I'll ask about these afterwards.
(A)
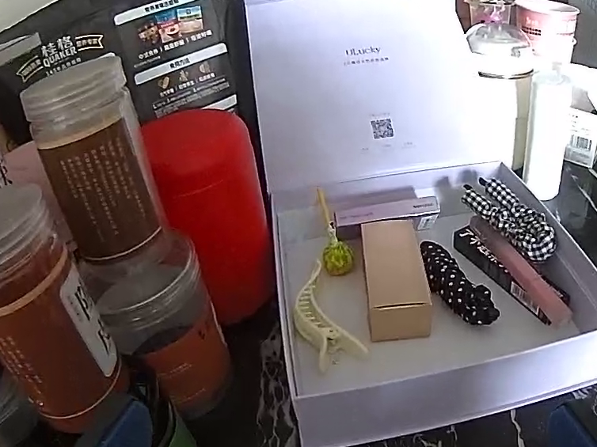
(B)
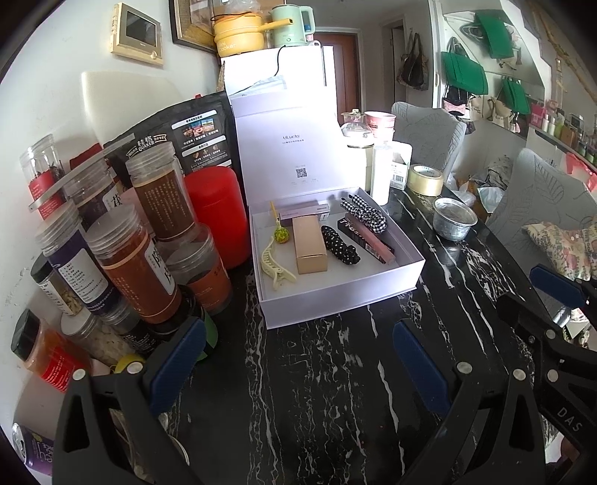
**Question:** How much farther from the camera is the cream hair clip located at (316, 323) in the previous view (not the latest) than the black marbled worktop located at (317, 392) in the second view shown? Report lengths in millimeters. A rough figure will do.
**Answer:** 128 millimeters

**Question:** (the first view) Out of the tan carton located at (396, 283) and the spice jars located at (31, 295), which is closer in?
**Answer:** the spice jars

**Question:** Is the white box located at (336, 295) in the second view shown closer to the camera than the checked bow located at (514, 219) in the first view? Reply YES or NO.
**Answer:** YES

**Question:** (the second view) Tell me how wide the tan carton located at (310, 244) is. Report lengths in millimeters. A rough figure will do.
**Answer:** 43 millimeters

